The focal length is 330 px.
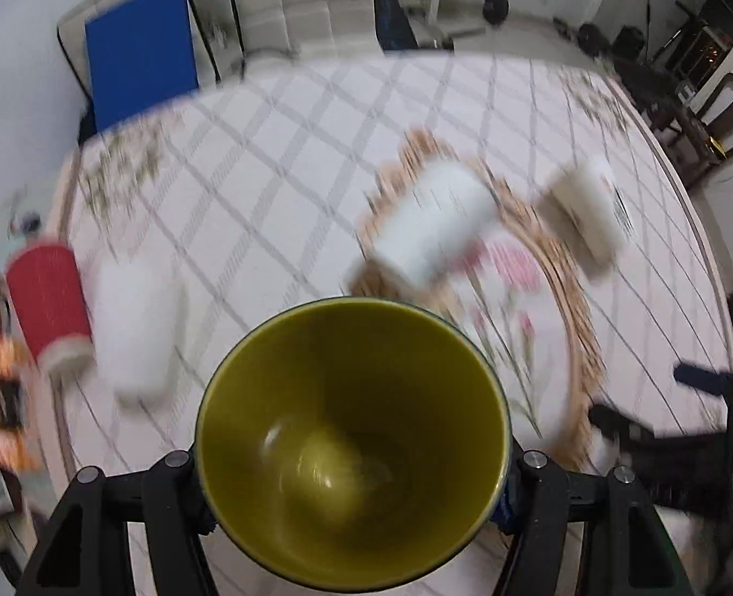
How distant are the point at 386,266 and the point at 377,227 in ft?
0.216

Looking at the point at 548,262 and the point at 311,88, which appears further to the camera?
the point at 311,88

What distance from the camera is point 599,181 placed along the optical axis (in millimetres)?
223

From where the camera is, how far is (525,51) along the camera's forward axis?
4.930ft

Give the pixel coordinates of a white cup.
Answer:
(139, 337)

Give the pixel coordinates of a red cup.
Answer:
(47, 305)

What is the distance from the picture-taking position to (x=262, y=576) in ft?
0.612

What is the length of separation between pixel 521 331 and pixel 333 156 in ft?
0.741

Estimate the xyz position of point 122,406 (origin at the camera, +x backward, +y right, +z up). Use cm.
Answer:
(-21.8, -21.1, -9.4)

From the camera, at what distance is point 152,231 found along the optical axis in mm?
263

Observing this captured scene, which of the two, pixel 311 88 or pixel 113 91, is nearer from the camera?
pixel 311 88

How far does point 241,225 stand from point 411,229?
14.9cm

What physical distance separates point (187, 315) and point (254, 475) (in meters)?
0.203

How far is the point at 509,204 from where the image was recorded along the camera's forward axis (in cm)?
28.1

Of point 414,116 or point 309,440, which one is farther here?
point 414,116

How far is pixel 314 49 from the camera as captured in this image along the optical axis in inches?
29.92

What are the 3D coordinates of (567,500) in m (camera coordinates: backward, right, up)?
(-0.054, 0.046, -0.045)

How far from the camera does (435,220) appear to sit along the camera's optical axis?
0.671 ft

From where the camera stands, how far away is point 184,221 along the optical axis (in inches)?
10.47
